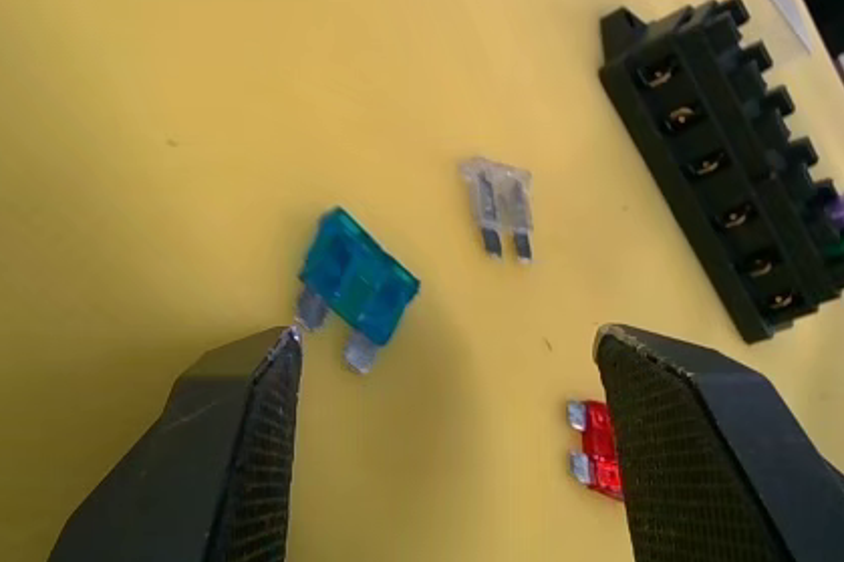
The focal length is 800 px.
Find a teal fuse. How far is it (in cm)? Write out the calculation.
Position in the image: (353, 281)
Opposite edges: (306, 254), (394, 328)
Apparent span = sqrt((394 - 306)^2 + (328 - 254)^2) = 115 px
Real span ≈ 1.7 cm
Depth = focal length * real span / apparent span = 800 * 1.7 / 115 = 11.8 cm
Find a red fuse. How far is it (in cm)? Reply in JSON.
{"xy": [595, 464], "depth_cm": 14.4}
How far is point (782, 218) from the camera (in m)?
0.216
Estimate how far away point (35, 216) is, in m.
0.089
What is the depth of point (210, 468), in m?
0.065
